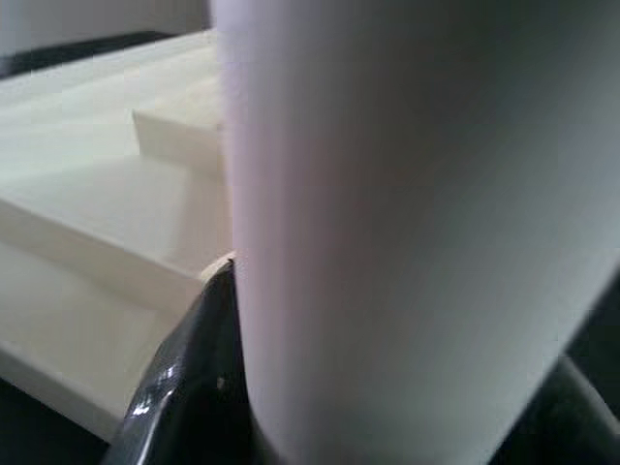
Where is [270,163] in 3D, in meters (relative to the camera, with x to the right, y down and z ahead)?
(-0.005, -0.008, 0.049)

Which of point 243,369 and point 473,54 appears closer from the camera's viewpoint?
point 473,54

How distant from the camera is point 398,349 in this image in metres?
0.055

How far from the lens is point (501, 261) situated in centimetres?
5.0

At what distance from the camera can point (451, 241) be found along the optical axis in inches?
1.87

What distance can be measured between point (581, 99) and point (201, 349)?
0.197ft

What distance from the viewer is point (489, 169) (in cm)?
4.3

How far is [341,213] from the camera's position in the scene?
47 millimetres

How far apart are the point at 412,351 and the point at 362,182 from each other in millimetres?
27

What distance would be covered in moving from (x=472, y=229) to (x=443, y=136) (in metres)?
0.013

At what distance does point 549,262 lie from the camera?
2.10 inches

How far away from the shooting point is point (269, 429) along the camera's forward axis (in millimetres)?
61

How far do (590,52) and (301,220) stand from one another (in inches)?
1.42

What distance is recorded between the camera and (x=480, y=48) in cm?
3.9

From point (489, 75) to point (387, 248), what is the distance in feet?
0.072

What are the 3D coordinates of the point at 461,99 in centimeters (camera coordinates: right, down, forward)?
(1.6, -1.3, 4.0)

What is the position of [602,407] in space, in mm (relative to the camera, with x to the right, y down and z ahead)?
(46, 28, 60)

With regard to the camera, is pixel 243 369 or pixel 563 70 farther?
pixel 243 369

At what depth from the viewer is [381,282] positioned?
5.0 cm
